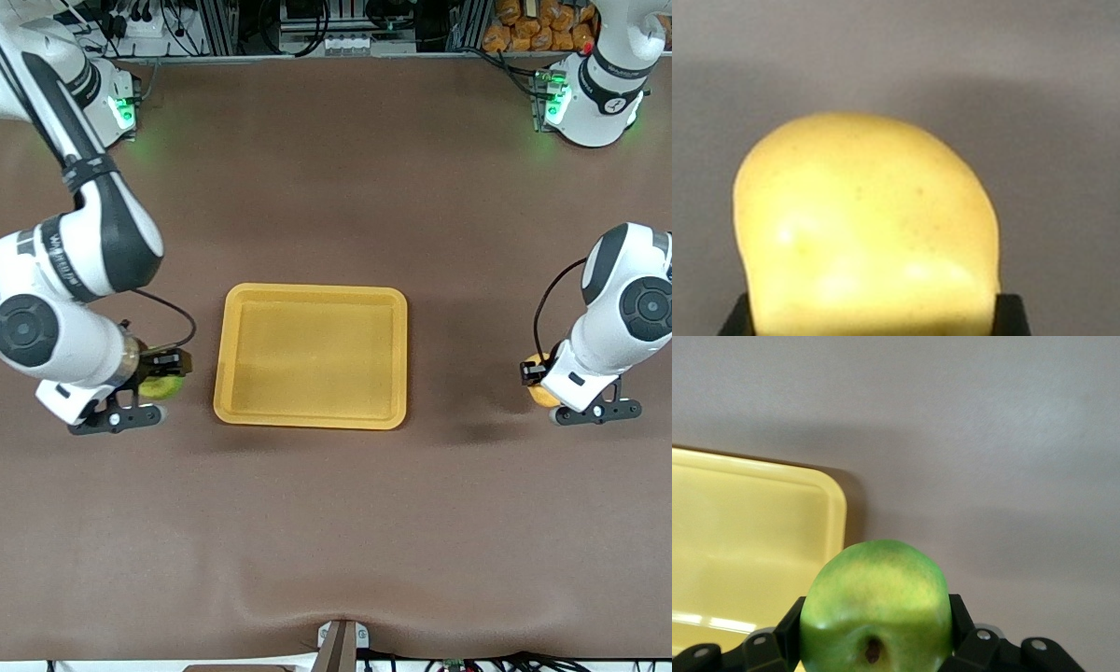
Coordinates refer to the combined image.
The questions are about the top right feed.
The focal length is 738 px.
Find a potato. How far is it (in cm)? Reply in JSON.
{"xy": [862, 249], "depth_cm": 13.3}
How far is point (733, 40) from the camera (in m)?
0.21
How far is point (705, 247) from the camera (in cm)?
22.7
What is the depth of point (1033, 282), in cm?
23.0
